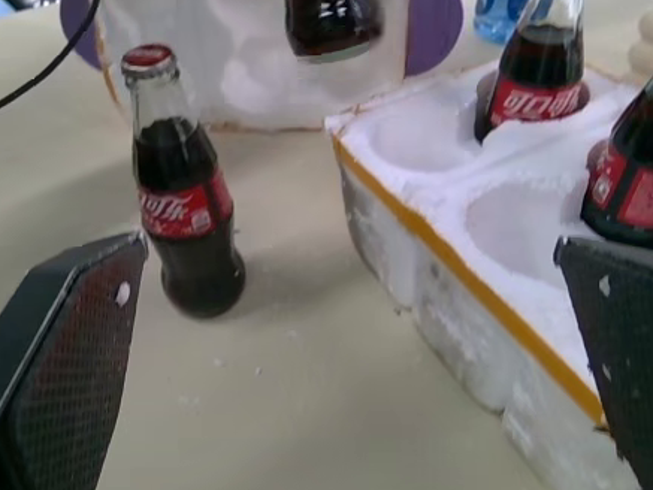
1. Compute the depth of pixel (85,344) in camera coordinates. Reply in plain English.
The z-distance from the camera to pixel (85,344) is 7.2 cm.
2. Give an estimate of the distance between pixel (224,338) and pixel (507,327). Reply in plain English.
The Euclidean distance from pixel (224,338) to pixel (507,327) measures 17.7 cm.
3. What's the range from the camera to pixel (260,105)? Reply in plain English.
Looking through the camera, pixel (260,105) is about 49.3 cm away.
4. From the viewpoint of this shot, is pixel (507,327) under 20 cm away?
No
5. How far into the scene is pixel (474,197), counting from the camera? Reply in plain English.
Pixel (474,197) is at a depth of 31.8 cm.
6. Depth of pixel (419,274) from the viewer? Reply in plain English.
Measured from the camera, pixel (419,274) is 33.2 cm away.
